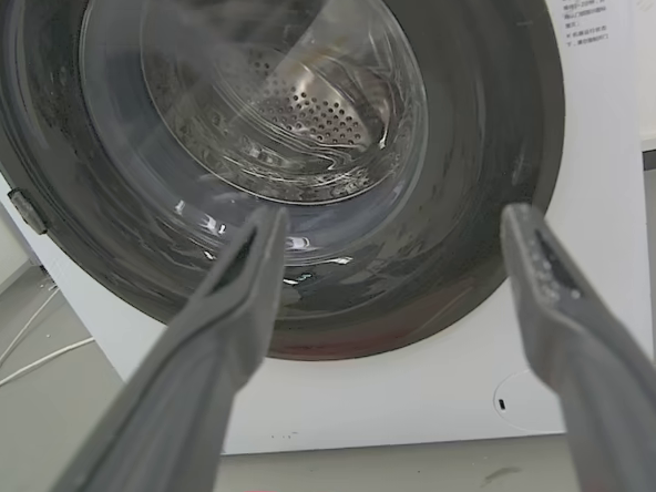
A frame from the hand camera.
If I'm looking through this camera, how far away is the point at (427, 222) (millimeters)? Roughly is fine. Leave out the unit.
461
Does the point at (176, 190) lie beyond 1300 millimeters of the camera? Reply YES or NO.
NO.
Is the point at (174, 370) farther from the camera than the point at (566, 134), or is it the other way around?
point at (566, 134)
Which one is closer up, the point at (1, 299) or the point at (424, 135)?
point at (424, 135)
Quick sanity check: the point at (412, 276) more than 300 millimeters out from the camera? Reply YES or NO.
YES.
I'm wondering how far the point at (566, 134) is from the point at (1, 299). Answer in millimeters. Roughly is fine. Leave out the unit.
1584
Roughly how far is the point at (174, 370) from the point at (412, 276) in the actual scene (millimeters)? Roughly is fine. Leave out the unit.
414
